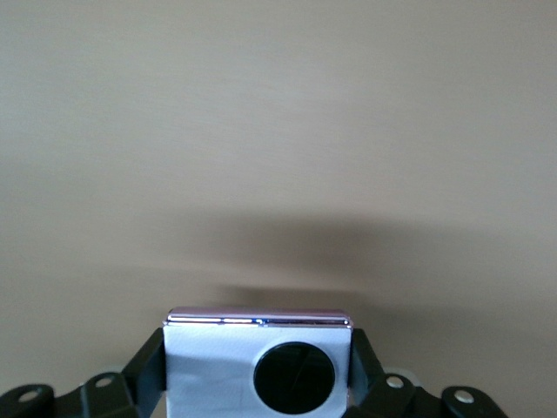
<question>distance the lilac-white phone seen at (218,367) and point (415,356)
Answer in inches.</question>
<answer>5.5 in</answer>
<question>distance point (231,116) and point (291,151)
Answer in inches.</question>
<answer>1.6 in</answer>
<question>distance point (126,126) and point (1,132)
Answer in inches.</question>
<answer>3.2 in</answer>
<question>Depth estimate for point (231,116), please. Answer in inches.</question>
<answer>8.0 in</answer>
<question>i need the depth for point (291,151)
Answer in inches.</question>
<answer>8.0 in</answer>
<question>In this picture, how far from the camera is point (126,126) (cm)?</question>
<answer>20.7 cm</answer>
